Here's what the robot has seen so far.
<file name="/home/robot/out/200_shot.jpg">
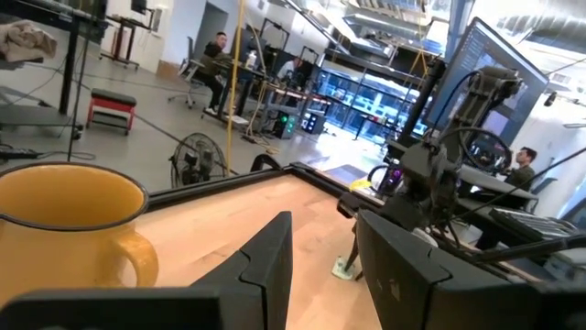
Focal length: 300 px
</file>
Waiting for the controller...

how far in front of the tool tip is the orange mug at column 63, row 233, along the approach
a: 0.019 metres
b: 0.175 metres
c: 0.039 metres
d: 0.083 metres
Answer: d
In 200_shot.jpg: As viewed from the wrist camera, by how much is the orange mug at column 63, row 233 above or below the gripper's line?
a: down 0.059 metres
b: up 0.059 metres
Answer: a
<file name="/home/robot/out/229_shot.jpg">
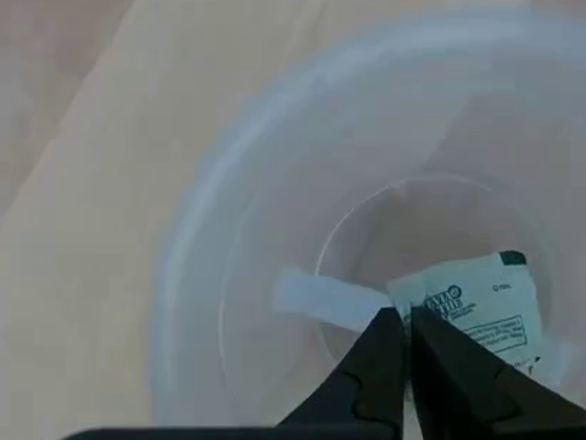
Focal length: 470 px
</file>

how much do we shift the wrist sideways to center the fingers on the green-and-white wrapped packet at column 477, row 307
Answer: Right 0.019 metres
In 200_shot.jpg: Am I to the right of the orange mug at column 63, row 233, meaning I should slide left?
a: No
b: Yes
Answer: b
